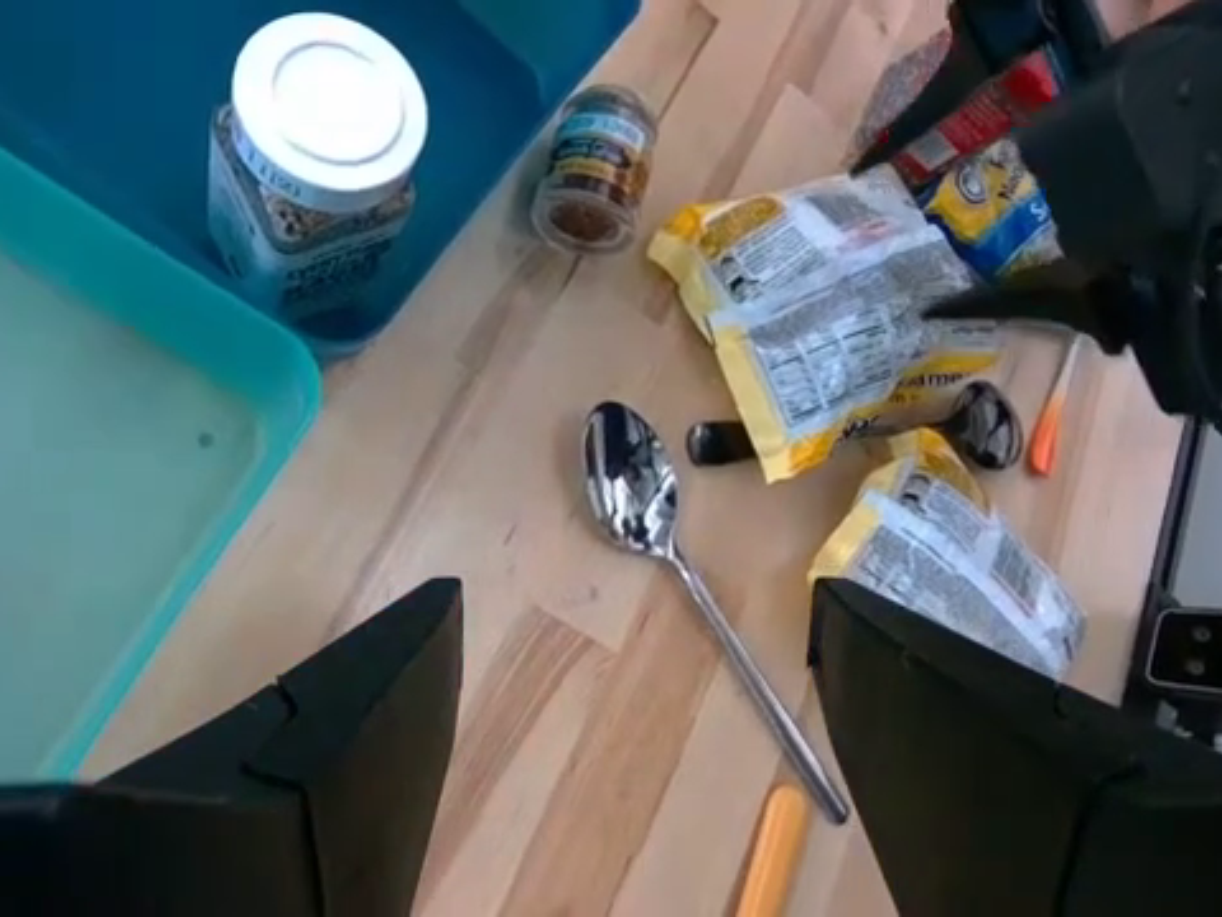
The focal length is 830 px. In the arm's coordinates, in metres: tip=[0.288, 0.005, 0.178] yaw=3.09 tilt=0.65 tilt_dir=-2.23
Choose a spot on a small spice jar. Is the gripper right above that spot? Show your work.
Small spice jar: at (322, 118)
Spot straight below the gripper: (377, 610)
Error right in the picture ≈ -0.037 m
Error up in the picture ≈ 0.112 m
Picture right, in the arm's axes = (cos(yaw), sin(yaw)) = (cos(3.09), sin(3.09)) = (-0.999, 0.052)
Picture up, in the arm's axes = (-sin(yaw), cos(yaw)) = (-0.052, -0.999)
Move = error right × picture right + error up × picture up = -0.037 × (-0.999, 0.052) + 0.112 × (-0.052, -0.999) = (0.031, -0.114) m
Goal = tip + move = (0.288, 0.005) + (0.031, -0.114) = (0.319, -0.109) m
Distance to move = √(0.031² + (-0.114)²) = 0.118 m
Lined up (within 0.02 m)? 0.118 ≥ 0.02, so no
